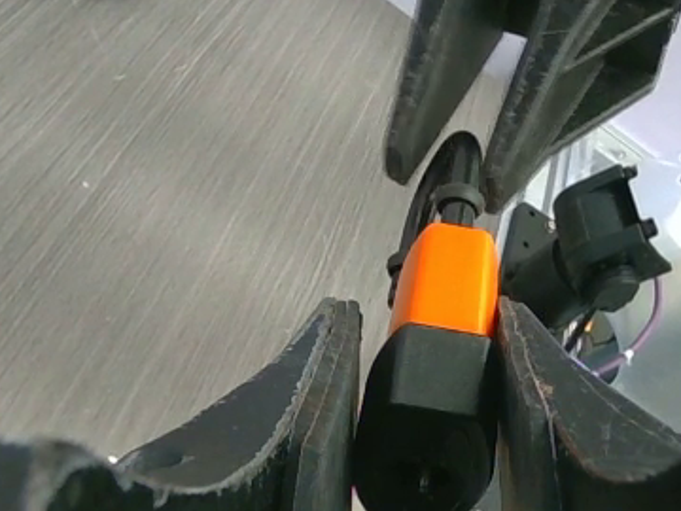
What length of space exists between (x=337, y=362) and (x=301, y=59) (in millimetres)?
562

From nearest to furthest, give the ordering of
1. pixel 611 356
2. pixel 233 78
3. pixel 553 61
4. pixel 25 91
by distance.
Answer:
pixel 553 61 < pixel 25 91 < pixel 233 78 < pixel 611 356

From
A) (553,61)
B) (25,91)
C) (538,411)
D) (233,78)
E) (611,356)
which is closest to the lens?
(538,411)

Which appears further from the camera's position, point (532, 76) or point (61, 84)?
point (61, 84)

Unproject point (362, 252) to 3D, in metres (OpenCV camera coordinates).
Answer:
(0.018, -0.002, 0.567)

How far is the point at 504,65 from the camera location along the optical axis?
785 millimetres

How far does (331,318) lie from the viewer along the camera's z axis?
127 mm

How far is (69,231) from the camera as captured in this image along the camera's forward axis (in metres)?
0.468

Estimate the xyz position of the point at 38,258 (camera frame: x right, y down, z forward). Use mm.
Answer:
(-171, 1, 453)

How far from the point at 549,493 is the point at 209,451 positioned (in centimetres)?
3.3

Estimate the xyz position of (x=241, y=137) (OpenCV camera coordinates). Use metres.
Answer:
(-0.073, -0.089, 0.566)

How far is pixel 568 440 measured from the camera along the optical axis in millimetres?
74

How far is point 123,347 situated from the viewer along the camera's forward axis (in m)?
0.449

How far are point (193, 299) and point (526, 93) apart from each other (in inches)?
13.83

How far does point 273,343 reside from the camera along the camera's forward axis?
495mm

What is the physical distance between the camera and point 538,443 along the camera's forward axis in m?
0.075

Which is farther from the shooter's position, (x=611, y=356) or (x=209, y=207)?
(x=611, y=356)

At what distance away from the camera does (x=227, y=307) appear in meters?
0.492

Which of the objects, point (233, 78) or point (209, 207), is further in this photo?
point (233, 78)

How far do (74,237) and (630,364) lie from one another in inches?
18.43

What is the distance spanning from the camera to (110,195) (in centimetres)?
49.2

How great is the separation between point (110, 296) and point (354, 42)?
1.131 feet

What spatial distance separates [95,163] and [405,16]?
37.7 centimetres
